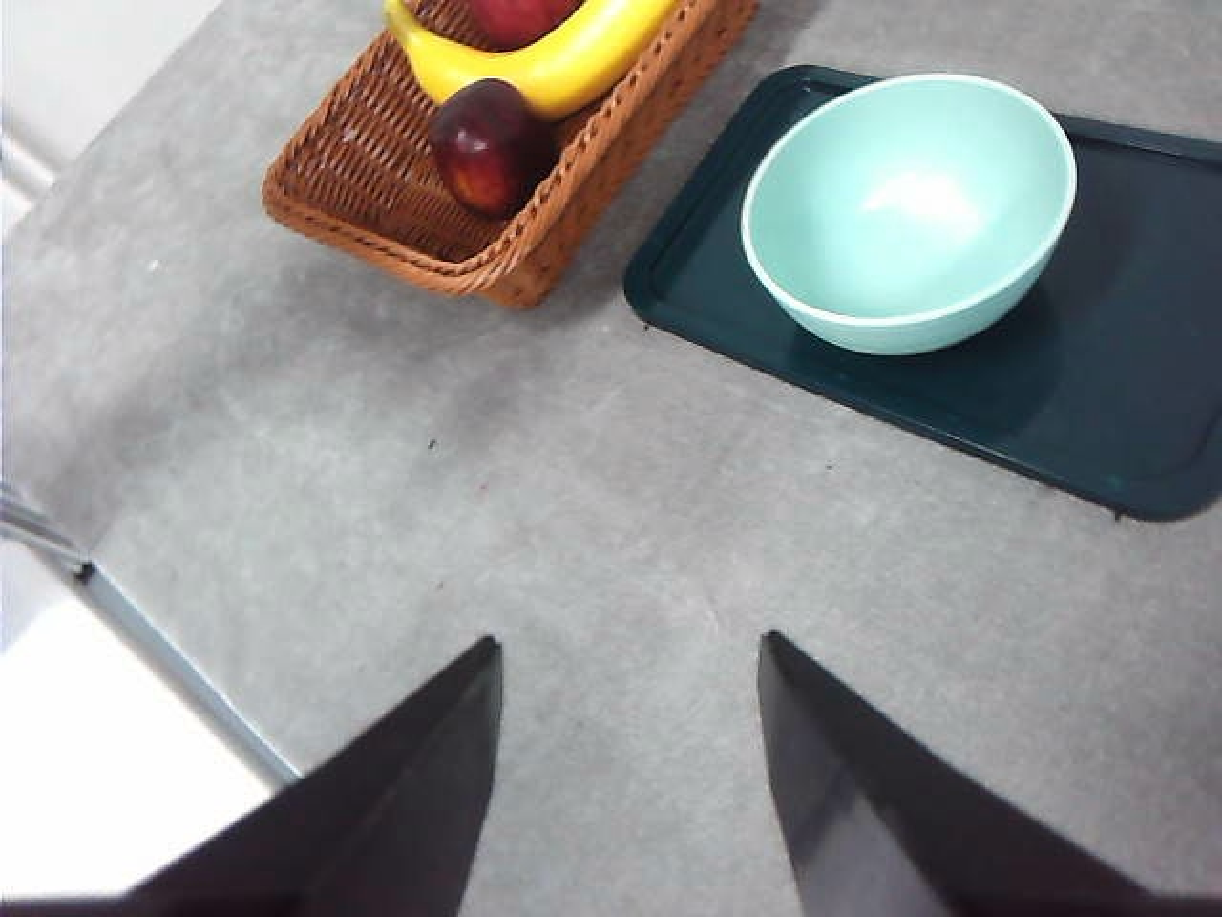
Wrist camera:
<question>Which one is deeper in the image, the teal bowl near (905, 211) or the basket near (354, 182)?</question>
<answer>the basket</answer>
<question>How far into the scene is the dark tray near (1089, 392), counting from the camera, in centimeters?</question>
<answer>approx. 32 cm</answer>
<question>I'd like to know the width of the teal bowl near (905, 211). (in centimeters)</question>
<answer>approx. 12 cm</answer>
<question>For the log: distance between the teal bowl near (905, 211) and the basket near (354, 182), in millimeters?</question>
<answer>approx. 309 mm</answer>
